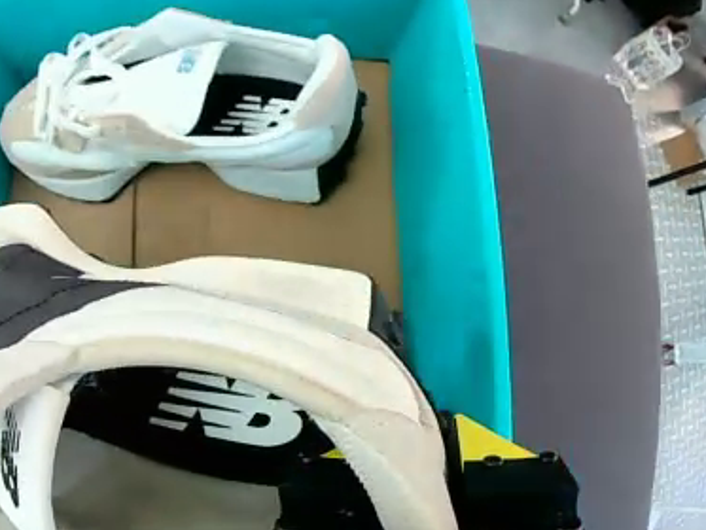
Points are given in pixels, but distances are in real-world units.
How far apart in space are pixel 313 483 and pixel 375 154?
27.0 centimetres

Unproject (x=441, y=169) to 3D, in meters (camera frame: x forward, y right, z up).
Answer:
(0.224, 0.051, 0.056)

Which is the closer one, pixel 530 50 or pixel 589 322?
pixel 589 322

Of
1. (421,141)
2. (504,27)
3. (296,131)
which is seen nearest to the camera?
(296,131)

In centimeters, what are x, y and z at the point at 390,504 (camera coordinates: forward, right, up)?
(6.7, 0.5, -4.6)

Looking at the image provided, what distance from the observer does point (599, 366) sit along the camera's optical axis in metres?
0.34

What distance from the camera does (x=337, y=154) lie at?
0.28 meters

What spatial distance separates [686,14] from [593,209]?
219.1 centimetres

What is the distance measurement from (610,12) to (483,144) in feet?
7.09

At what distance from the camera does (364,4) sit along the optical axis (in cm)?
24.4

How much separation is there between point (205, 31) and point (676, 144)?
1.93 m

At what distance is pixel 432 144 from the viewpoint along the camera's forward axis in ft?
0.77

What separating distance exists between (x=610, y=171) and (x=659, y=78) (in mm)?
1551

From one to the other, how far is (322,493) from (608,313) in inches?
14.85

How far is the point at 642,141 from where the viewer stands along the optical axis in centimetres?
137.1

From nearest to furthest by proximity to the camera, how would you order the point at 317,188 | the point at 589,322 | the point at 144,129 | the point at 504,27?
1. the point at 144,129
2. the point at 317,188
3. the point at 589,322
4. the point at 504,27

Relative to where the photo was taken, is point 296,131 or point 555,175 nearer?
point 296,131

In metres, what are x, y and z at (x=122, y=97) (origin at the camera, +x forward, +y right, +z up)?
(0.193, -0.141, 0.096)

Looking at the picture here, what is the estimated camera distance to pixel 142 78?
19.6 cm

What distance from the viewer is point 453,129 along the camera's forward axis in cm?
20.6

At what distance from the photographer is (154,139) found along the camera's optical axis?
185 mm

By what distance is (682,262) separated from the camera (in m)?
1.35

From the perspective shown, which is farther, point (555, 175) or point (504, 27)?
point (504, 27)
